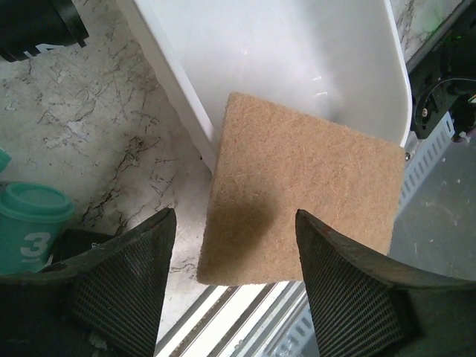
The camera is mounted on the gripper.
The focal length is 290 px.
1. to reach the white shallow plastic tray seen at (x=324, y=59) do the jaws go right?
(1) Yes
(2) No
1
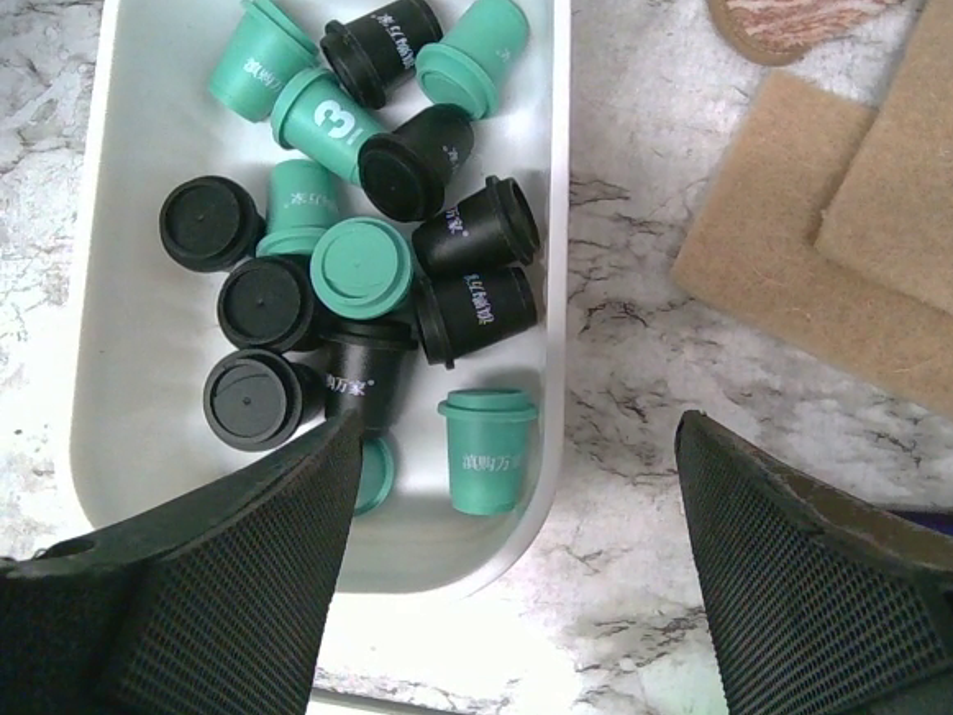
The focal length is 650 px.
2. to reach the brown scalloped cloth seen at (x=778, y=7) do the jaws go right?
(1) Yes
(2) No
1
